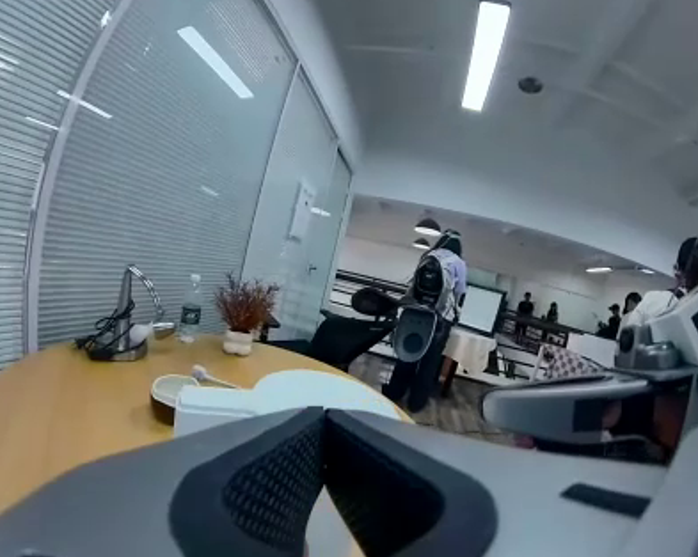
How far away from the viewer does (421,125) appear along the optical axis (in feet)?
10.633

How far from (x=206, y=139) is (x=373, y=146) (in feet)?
9.261

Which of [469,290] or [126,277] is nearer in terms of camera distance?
[126,277]

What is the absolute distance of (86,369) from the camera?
1.429 feet

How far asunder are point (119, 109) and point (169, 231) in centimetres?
48.2

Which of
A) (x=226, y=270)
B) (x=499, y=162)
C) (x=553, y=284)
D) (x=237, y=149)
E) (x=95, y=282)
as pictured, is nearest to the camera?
(x=95, y=282)

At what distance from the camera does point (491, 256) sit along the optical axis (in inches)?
167.93

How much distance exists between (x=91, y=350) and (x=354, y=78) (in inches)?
123.17

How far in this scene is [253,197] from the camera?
142.0cm

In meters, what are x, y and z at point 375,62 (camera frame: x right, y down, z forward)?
(0.353, -2.504, 2.640)

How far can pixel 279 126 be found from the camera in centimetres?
147.5

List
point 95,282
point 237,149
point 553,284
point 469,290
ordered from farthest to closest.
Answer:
point 553,284 > point 469,290 > point 237,149 > point 95,282

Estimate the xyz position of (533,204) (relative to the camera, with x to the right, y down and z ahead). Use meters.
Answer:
(2.368, -0.940, 3.053)

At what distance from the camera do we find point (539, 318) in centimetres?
418.0

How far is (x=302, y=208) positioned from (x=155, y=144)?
139.7 cm

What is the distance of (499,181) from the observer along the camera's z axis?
3.119 m

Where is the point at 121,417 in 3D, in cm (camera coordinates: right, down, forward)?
(-41.4, 25.9, 35.9)

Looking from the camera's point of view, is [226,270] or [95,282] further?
[226,270]

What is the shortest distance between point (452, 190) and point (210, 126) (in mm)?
2979

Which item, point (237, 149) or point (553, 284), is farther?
point (553, 284)

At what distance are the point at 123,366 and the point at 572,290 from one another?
5.728 meters

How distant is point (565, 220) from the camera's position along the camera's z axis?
297.5 cm

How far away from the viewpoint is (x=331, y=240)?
122.80 inches
